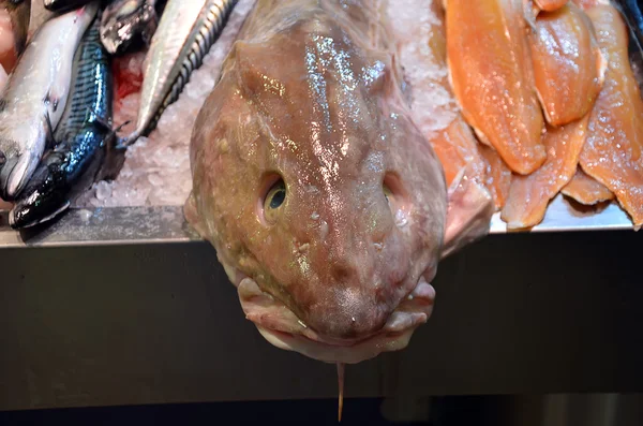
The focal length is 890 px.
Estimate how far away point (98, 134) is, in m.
0.772
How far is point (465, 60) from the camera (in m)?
0.772
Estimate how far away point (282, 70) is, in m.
0.595
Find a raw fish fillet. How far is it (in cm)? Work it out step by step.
Location: (546, 176)
Endpoints: (510, 228), (586, 116)
Size in pixels = √((586 − 510)² + (228 − 116)²) = 135 px
Physical size ≈ 11.0 cm
Depth = focal length × physical size / size in pixels = 890 × 11.0 / 135 = 72.5 cm
